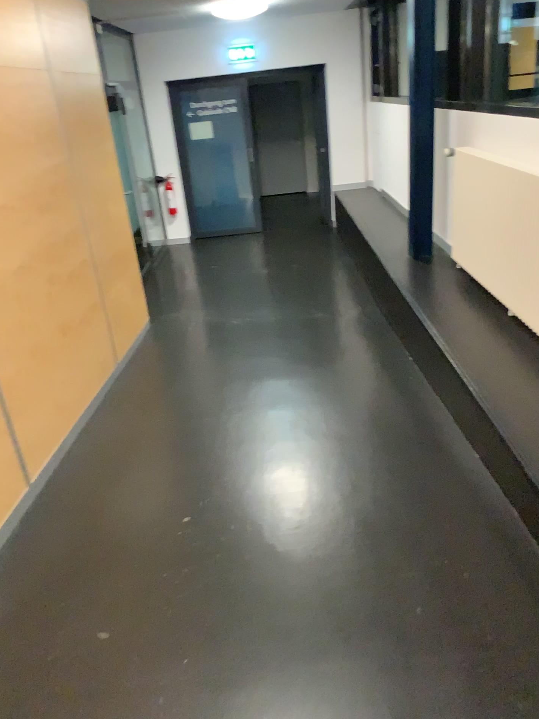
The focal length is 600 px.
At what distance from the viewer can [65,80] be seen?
3733 mm

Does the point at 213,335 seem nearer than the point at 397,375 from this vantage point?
No

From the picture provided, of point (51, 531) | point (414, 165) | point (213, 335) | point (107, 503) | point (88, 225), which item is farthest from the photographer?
point (213, 335)

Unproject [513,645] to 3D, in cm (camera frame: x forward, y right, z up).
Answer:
(172, 70, -82)

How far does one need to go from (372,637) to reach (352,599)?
0.16 meters

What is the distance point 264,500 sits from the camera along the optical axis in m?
2.57

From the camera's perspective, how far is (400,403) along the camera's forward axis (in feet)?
10.9

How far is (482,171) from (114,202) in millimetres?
2634

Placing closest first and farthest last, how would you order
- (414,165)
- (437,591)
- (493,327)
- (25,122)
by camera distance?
(437,591)
(25,122)
(493,327)
(414,165)

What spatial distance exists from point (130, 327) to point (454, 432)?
112 inches

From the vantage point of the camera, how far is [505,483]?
2403 millimetres

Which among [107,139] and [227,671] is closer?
[227,671]

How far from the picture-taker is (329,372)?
388 centimetres

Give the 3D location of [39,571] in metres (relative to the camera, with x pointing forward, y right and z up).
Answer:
(2.25, -0.86, -0.79)

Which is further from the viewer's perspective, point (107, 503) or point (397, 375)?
point (397, 375)

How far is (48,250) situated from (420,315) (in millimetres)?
2175

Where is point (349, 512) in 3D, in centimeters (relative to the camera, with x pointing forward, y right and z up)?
(242, 32, -61)

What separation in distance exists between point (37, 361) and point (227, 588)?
1.49 m

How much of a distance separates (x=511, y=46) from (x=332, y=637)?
4059 millimetres

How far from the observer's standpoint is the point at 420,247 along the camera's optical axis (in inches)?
181

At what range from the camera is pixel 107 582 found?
7.08 ft

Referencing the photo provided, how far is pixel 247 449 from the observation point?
3.02 metres

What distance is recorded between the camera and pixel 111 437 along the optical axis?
3.30m
